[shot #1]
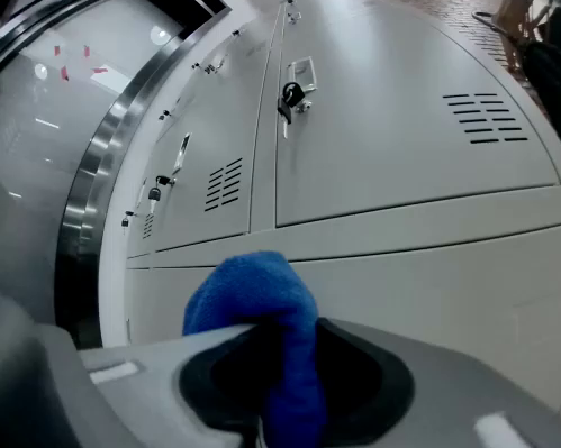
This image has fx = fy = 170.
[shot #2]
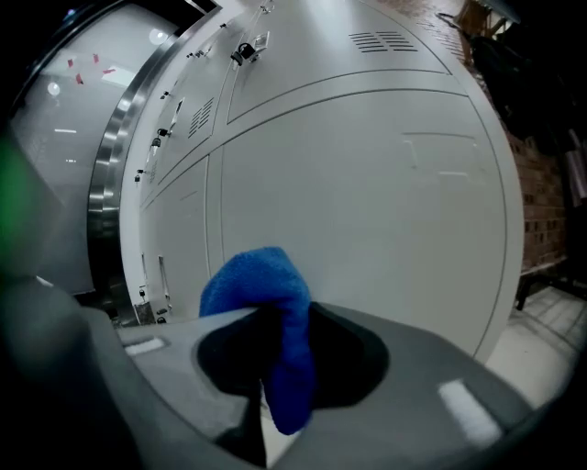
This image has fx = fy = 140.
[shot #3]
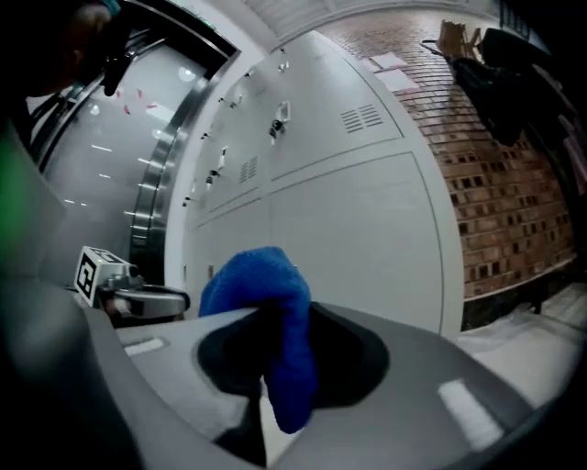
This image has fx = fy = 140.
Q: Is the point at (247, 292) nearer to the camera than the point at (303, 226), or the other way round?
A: point at (247, 292)
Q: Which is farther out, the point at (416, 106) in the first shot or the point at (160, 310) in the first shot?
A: point at (160, 310) in the first shot
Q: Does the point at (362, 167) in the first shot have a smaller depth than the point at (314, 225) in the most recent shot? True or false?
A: True
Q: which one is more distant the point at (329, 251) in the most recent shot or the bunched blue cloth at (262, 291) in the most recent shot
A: point at (329, 251) in the most recent shot
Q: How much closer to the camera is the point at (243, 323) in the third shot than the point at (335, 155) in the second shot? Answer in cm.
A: 2.9
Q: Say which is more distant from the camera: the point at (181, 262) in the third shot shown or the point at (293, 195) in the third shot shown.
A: point at (181, 262) in the third shot shown
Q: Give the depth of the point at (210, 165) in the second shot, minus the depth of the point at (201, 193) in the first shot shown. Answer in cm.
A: -8.9
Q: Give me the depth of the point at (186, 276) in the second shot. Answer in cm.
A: 18.8
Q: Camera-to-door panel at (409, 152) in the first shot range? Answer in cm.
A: 10.3
